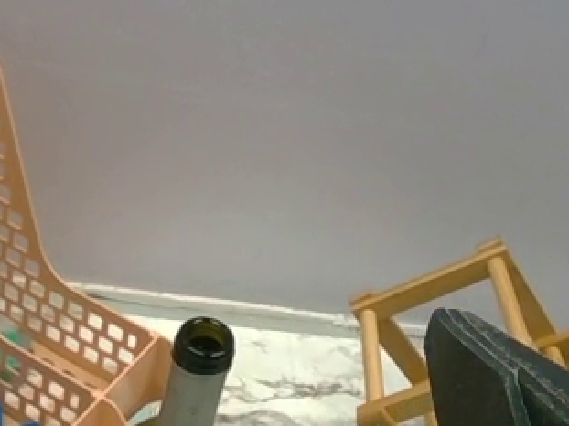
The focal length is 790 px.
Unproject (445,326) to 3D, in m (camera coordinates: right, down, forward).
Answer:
(0.028, 0.020, 0.141)

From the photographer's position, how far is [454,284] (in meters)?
0.599

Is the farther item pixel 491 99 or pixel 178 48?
pixel 491 99

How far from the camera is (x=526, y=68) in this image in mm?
707

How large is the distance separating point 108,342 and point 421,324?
346mm

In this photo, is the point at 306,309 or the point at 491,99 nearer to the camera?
the point at 491,99

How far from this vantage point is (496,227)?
2.675 feet

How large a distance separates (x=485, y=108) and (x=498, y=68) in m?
0.041

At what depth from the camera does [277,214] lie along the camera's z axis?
0.776m

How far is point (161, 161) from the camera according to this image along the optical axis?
729 millimetres

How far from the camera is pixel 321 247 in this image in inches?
31.79

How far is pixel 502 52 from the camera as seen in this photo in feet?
2.284

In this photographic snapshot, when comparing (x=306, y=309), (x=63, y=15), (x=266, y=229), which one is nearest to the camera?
(x=63, y=15)

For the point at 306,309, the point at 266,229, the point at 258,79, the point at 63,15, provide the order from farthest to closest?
the point at 306,309 → the point at 266,229 → the point at 258,79 → the point at 63,15

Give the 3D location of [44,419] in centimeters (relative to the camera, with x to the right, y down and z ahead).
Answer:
(-19.3, 16.6, 62.2)

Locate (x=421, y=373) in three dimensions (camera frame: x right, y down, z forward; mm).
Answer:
(113, 133, 662)

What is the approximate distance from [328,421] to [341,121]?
0.274 m

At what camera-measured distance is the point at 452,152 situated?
0.753 meters

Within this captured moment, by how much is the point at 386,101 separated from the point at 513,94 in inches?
4.49

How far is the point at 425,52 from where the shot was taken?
68.9cm

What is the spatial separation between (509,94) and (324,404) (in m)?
0.330

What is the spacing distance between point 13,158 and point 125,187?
14.2 cm

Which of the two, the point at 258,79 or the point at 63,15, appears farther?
the point at 258,79
